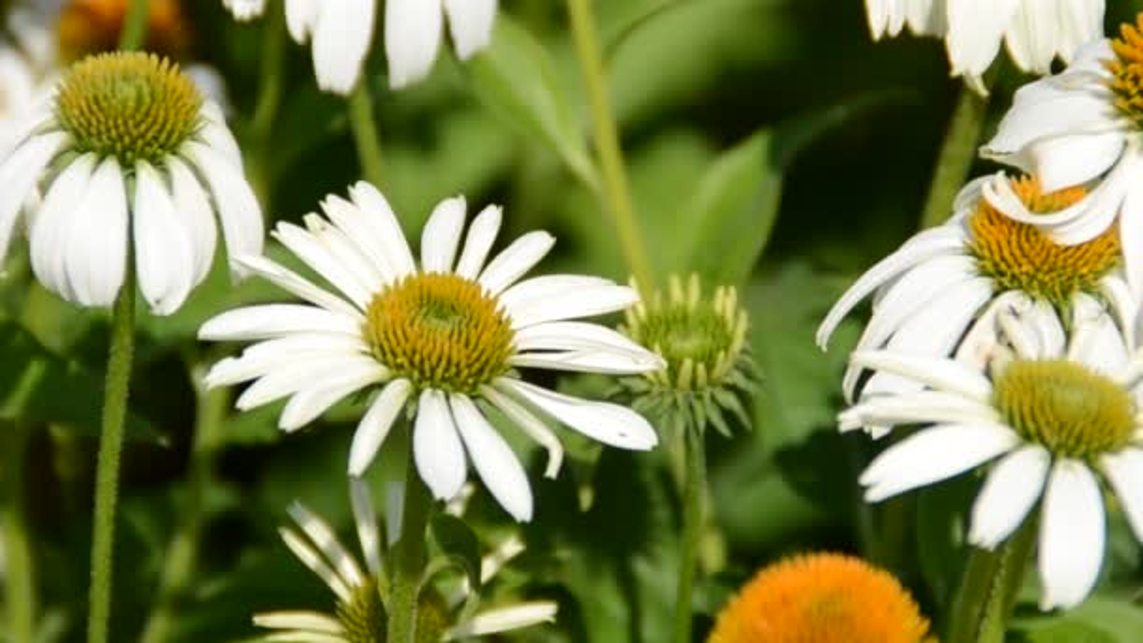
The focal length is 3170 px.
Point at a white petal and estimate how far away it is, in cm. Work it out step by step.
Position in the image: (275, 322)
Edge pixels: (200, 328), (360, 320)
Size in the image = √((360 - 200)² + (328 - 320)²) = 160 px
Actual size ≈ 3.2 cm
Depth = focal length × actual size / size in the image = 3170 × 3.2 / 160 = 63.4 cm
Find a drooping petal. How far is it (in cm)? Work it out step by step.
Position in the image: (1070, 536)
Edge pixels: (1064, 606), (1076, 461)
Size in the image = √((1076 - 1064)² + (606 - 461)²) = 145 px
Actual size ≈ 2.7 cm
Depth = focal length × actual size / size in the image = 3170 × 2.7 / 145 = 59.0 cm
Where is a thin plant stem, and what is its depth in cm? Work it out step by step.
Position in the image: (955, 156)
Edge pixels: (931, 226), (974, 93)
Size in the image = √((974 - 931)² + (226 - 93)²) = 140 px
Actual size ≈ 3.3 cm
Depth = focal length × actual size / size in the image = 3170 × 3.3 / 140 = 74.7 cm
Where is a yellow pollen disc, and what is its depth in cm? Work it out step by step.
Position in the image: (1038, 250)
Edge pixels: (969, 228), (1110, 269)
Size in the image = √((1110 - 969)² + (269 - 228)²) = 147 px
Actual size ≈ 3.1 cm
Depth = focal length × actual size / size in the image = 3170 × 3.1 / 147 = 66.9 cm
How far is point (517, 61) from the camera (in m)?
0.824
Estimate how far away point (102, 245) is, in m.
0.633
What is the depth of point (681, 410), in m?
0.669
